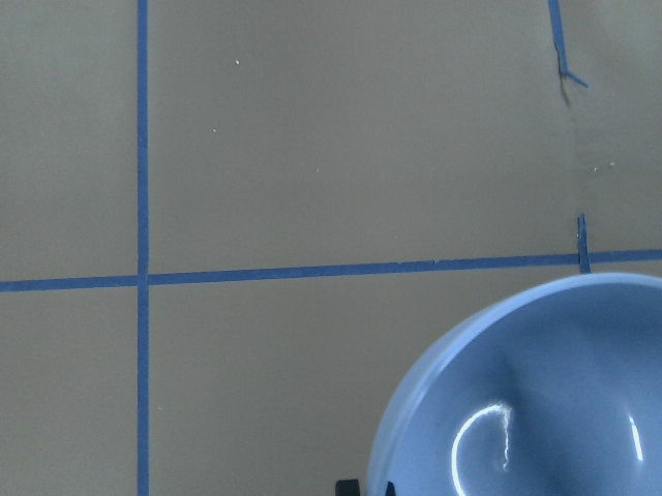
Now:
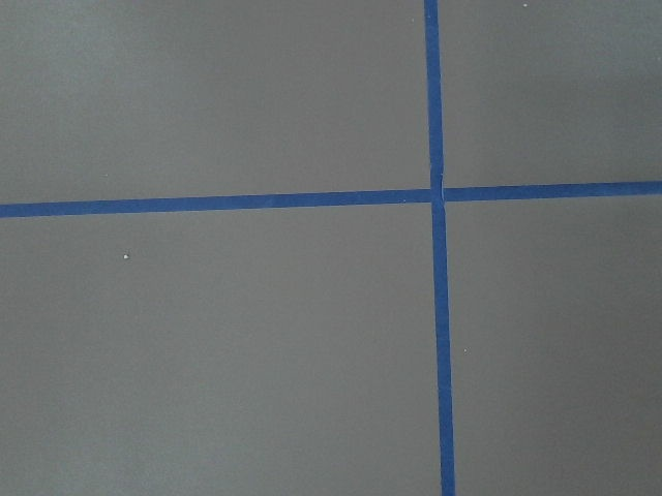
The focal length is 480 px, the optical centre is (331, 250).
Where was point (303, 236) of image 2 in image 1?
[40, 313]
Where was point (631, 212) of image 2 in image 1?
[299, 291]
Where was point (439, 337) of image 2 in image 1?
[144, 395]
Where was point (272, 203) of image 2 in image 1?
[17, 286]
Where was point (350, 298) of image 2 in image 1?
[74, 363]
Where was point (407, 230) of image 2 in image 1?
[122, 308]
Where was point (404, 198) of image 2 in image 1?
[121, 282]
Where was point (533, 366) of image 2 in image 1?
[220, 419]
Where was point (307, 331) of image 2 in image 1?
[39, 391]
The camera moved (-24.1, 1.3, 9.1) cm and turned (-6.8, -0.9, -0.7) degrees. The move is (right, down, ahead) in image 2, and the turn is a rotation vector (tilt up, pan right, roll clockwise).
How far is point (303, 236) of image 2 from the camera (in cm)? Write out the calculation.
Same point in image 1: (40, 313)
Lens distortion: small
Corrected for the turn = (40, 313) rotated by (6.8, 0.9, 0.7) degrees = (52, 252)
Shift in x = 52 - 303 = -251 px
Pixels from centre = 52 - 331 = -279 px
Depth = (focal length × move right - pixels from centre × move ahead) / shift = (480 × (-24.1) - (-279) × 9.1) / (-251) = (-11568 - (-2538.9)) / (-251) = -9029.1 / (-251) = 36.0 cm
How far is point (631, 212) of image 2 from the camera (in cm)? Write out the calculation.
Same point in image 1: (299, 291)
Lens distortion: small
Corrected for the turn = (299, 291) rotated by (6.8, 0.9, 0.7) degrees = (307, 234)
Shift in x = 307 - 631 = -324 px
Pixels from centre = 307 - 331 = -24 px
Depth = (focal length × move right - pixels from centre × move ahead) / shift = (480 × (-24.1) - (-24) × 9.1) / (-324) = (-11568 - (-218.4)) / (-324) = -11349.6 / (-324) = 35.0 cm
